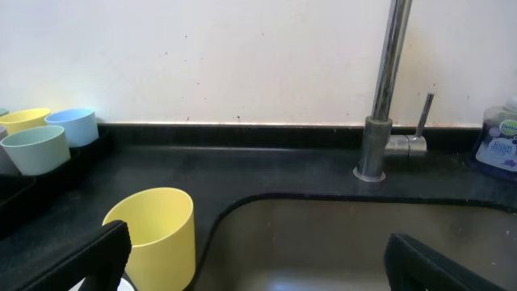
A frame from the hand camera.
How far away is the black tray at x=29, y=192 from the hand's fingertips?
Around 39.1 centimetres, I'd say.
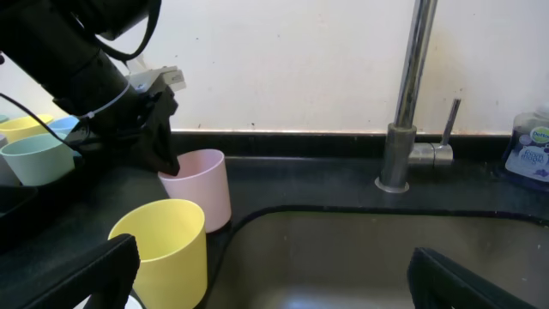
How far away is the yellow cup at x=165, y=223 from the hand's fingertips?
Around 20.2 centimetres, I'd say.
